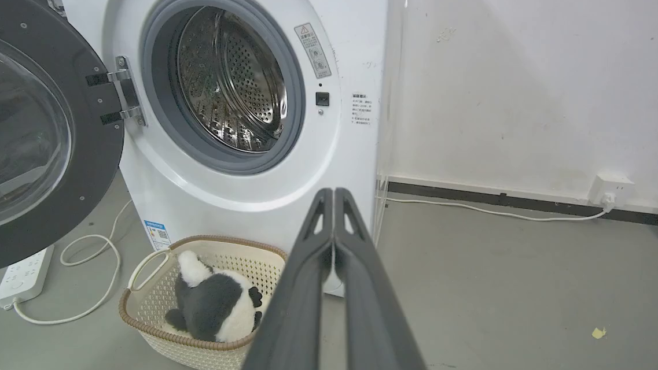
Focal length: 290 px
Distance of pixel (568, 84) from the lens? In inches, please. 30.5
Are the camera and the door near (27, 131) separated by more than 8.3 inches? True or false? true
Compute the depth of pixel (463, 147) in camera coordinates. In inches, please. 36.9
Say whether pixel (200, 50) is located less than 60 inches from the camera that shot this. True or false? true
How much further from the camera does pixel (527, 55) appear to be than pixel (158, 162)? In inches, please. 5.6
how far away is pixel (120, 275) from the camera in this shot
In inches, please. 30.1
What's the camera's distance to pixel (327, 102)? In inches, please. 18.0
